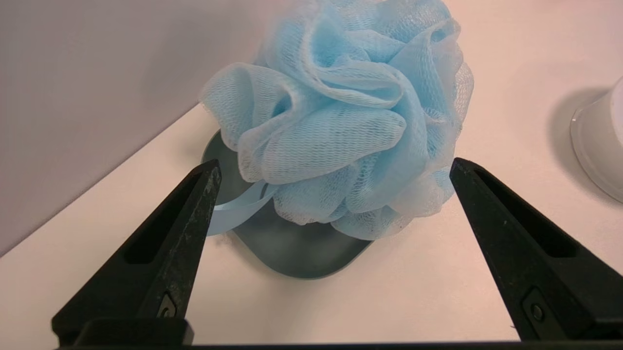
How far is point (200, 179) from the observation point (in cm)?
10.7

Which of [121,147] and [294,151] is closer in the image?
[294,151]

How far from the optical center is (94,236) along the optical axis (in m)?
0.238

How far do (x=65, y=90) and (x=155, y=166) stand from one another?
8.6 cm

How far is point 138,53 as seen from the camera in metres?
0.202

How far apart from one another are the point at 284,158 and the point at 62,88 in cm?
15.6

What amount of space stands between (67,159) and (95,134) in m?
0.026

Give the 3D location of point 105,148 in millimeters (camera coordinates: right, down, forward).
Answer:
(-155, -21, 235)

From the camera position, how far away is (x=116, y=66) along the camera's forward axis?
0.197 metres

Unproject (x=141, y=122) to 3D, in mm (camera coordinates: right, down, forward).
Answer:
(-133, -43, 245)

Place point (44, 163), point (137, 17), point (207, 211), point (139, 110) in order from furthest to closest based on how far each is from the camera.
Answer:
point (139, 110), point (44, 163), point (137, 17), point (207, 211)

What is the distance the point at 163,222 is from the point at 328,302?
0.159 metres

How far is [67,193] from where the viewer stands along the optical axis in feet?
0.782

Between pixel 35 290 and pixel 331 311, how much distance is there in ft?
0.706

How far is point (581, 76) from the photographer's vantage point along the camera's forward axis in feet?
0.895

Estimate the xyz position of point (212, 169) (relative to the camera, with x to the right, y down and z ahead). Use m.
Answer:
(-0.036, -0.003, 0.115)

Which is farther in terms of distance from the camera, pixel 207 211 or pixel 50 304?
pixel 50 304

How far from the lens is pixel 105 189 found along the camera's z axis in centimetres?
25.0

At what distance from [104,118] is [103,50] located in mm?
52

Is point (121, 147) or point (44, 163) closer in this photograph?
point (44, 163)

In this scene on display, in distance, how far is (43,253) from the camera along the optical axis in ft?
0.770

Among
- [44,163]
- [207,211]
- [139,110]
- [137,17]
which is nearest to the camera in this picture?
[207,211]

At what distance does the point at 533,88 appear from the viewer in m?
0.270
